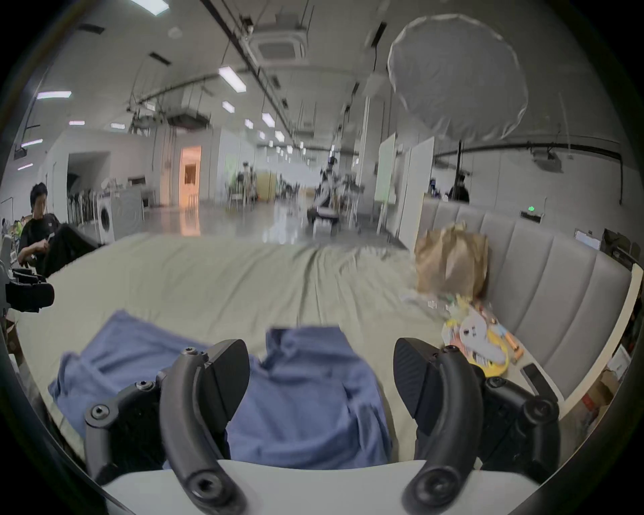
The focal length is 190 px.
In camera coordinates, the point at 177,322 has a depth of 35.4 centimetres.
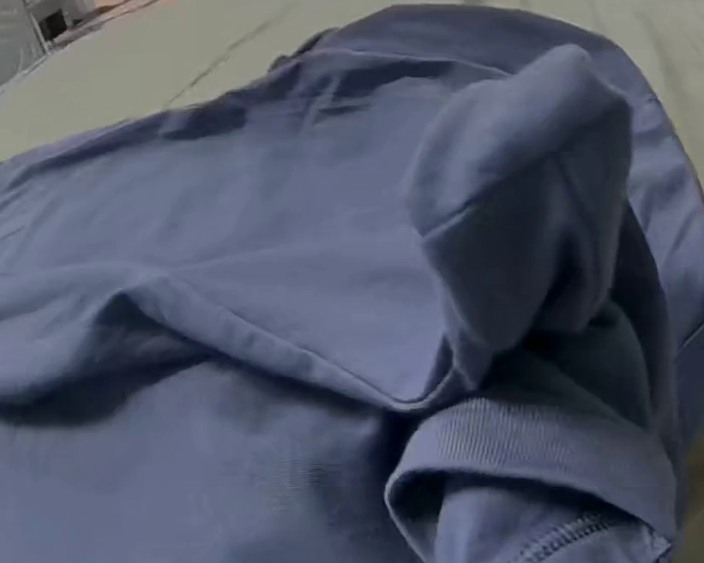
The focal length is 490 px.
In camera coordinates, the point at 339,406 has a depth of 11.7 centimetres.
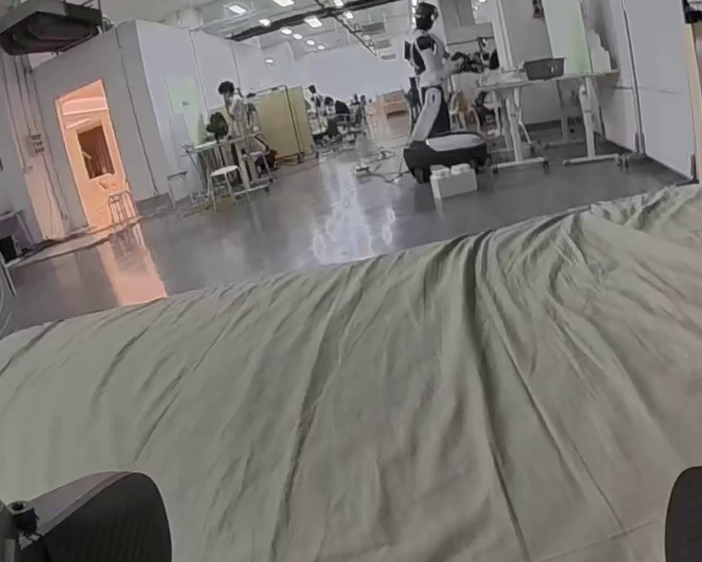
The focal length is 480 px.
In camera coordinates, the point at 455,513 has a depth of 36.0 centimetres.
